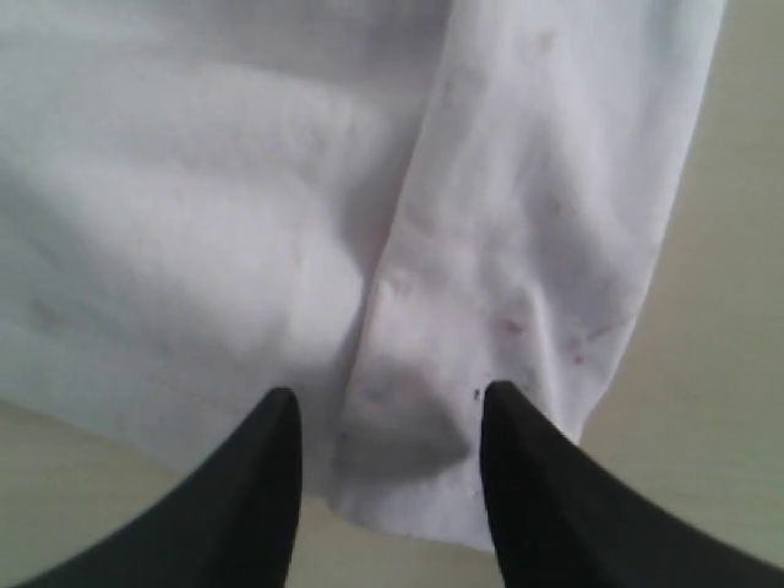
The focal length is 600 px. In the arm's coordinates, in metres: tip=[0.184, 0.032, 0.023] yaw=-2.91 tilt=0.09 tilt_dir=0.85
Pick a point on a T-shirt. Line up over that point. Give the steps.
T-shirt: at (417, 429)
Going straight down, the gripper lands at: (402, 375)
Offset right in the image ≈ 0.004 m
Offset up in the image ≈ -0.014 m
Image right, in the arm's axes = (cos(yaw), sin(yaw)) = (cos(-2.91), sin(-2.91)) = (-0.973, -0.230)
Image up, in the arm's axes = (-sin(yaw), cos(yaw)) = (0.230, -0.973)
Move = offset right * image right + offset up * image up = 0.004 * (-0.973, -0.230) + (-0.014) * (0.230, -0.973) = (-0.007, 0.013) m
Goal = tip + move = (0.184, 0.032) + (-0.007, 0.013) = (0.177, 0.045) m
Distance to move = sqrt((-0.007)^2 + 0.013^2) = 0.015 m
Lined up before the move (within 0.02 m)? 0.015 < 0.02, so yes
